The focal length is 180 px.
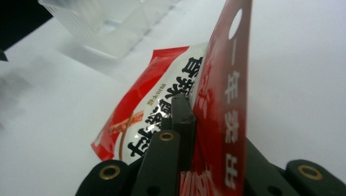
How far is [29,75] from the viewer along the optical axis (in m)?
0.33

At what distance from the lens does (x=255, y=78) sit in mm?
208

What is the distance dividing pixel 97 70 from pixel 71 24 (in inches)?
3.07

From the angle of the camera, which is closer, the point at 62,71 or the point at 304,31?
the point at 304,31

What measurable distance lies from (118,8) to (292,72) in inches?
11.57

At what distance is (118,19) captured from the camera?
1.137ft

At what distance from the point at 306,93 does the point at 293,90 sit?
0.039ft

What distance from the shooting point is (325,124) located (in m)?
0.16

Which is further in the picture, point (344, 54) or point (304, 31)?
point (304, 31)

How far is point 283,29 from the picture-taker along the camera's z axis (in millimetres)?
241

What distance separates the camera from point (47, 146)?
230 mm

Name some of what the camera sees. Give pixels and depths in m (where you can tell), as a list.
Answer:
- container [110,24]: 0.358 m
- packet [163,114]

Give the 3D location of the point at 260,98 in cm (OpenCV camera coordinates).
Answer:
(9.6, 0.1, 19.3)

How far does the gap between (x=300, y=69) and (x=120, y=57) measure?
0.822 feet

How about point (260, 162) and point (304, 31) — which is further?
point (304, 31)

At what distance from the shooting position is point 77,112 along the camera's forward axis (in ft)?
0.82

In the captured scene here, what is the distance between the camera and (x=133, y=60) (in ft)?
0.92

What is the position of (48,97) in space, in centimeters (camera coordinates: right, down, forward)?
(-20.0, 0.0, 28.3)
